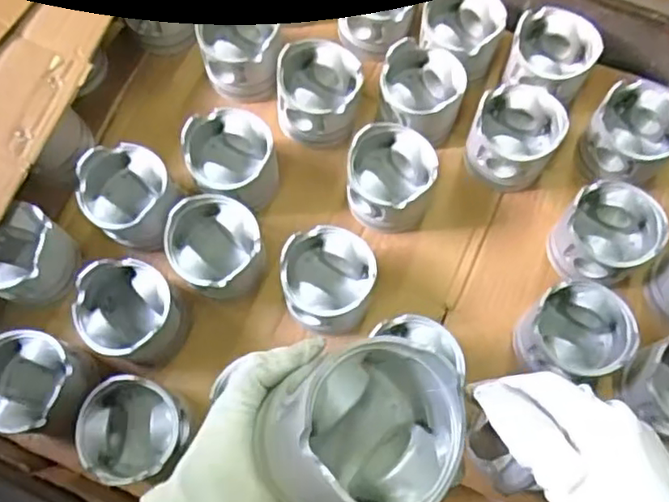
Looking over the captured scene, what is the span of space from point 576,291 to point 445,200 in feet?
0.58

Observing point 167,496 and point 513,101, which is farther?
point 513,101

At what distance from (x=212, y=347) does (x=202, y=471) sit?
31.0 centimetres

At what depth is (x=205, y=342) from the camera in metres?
0.66

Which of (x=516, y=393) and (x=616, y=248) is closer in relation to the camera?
(x=516, y=393)

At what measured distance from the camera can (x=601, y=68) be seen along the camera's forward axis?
722 mm

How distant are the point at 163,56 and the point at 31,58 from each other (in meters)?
0.15

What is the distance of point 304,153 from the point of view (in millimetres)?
715

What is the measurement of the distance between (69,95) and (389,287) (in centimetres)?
38.6

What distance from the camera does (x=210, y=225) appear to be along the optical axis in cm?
66.7

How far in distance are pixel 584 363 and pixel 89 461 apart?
1.502 feet

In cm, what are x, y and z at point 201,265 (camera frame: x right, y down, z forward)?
(-13.0, 1.5, 61.4)

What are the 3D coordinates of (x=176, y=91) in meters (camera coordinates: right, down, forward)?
(-0.187, -0.189, 0.749)

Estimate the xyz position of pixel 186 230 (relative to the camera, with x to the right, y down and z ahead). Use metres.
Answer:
(-0.155, -0.022, 0.659)

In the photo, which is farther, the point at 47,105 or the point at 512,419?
the point at 47,105

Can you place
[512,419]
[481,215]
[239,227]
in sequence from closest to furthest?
[512,419]
[239,227]
[481,215]

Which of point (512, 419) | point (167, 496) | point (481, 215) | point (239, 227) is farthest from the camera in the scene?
point (481, 215)

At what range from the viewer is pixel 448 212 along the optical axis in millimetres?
704

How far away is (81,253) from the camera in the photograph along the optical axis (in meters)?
0.70

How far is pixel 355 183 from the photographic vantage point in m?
0.64

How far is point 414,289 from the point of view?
679mm

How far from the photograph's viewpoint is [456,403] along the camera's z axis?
34.3 cm

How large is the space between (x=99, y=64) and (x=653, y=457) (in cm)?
69.4
